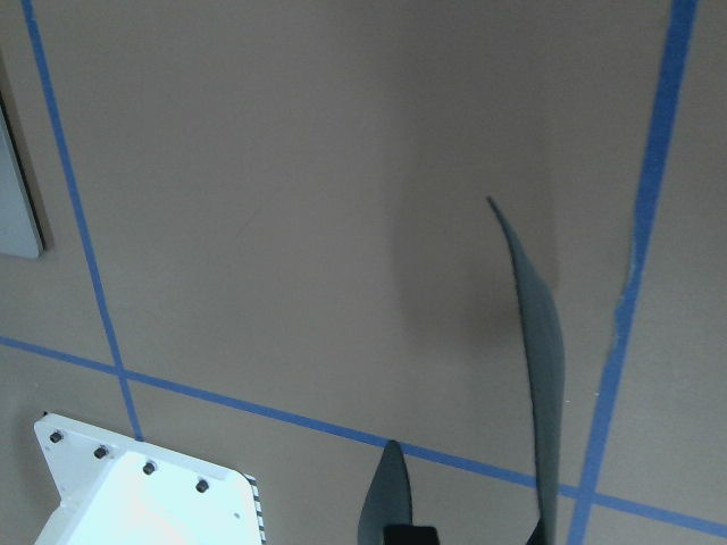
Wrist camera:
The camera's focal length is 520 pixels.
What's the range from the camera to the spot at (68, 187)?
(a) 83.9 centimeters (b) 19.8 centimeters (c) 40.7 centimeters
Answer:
c
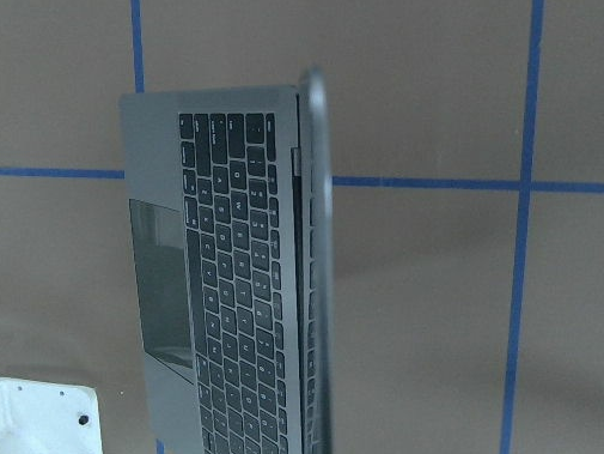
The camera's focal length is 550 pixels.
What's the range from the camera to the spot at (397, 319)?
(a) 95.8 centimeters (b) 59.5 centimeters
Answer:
b
